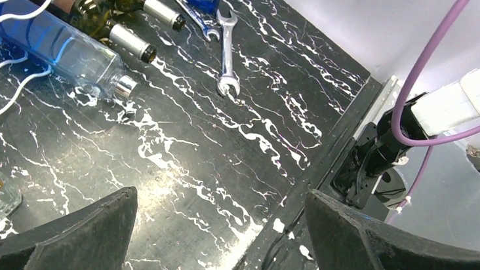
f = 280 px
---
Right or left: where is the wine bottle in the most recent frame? Left.
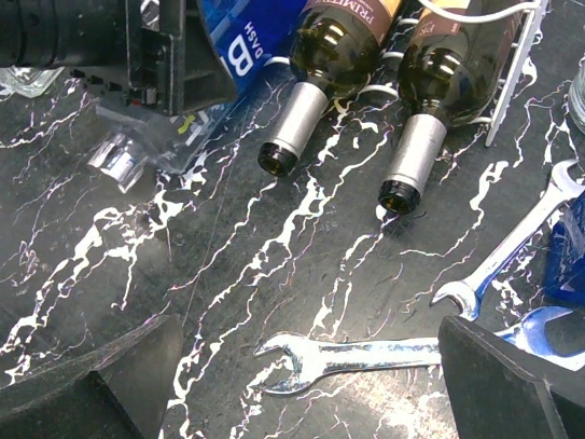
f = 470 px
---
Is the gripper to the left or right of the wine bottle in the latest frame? Left.
